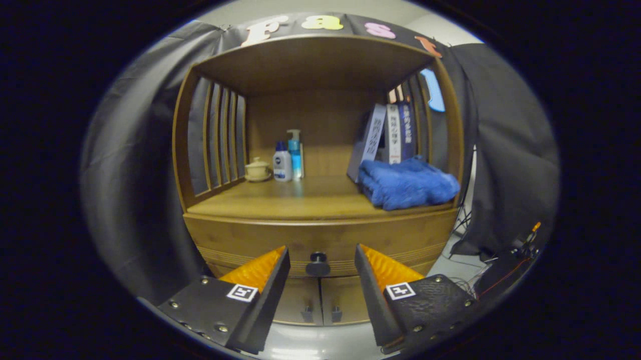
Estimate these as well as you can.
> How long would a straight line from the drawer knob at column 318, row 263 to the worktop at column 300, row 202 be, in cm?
Approximately 13.1 centimetres
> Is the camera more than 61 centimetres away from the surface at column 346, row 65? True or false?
False
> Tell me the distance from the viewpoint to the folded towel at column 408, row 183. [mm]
Approximately 227 millimetres
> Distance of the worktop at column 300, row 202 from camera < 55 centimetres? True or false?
True
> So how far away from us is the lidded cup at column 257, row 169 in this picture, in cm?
Approximately 47.7 centimetres
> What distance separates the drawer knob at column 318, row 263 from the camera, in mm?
Approximately 213 millimetres
